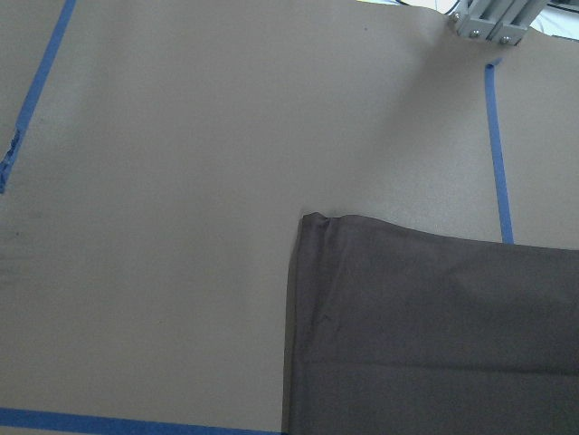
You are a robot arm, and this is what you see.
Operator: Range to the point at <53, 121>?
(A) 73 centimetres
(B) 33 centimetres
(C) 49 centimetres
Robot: (B) 33 centimetres
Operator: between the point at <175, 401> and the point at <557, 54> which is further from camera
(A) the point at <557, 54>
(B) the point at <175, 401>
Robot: (A) the point at <557, 54>
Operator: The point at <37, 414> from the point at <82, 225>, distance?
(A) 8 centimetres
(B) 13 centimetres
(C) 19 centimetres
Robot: (B) 13 centimetres
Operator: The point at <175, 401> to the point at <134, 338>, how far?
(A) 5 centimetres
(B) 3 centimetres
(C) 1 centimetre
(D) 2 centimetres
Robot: (A) 5 centimetres
